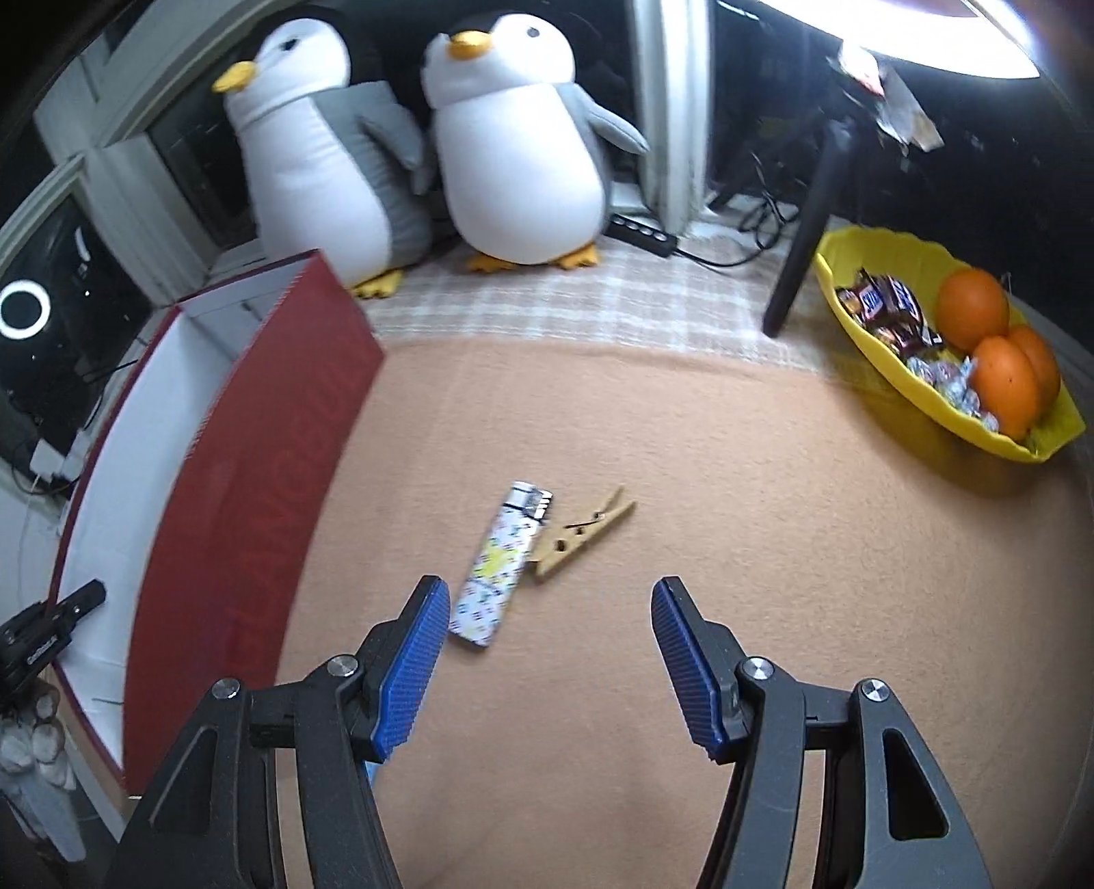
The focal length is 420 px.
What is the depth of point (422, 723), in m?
0.173
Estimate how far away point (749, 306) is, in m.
0.261
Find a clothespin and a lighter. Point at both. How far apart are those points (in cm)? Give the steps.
Clothespin: at (580, 530), depth ≈ 19.6 cm
Lighter: at (501, 560), depth ≈ 19.5 cm
Offset across the image ≈ 3.9 cm
Depth offset = 19.6 − 19.5 = 0.1 cm
Straight-line distance = √(offset across the image² + depth offset²) = √(3.9² + 0.1²) = 3.9 cm
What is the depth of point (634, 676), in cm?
17.2
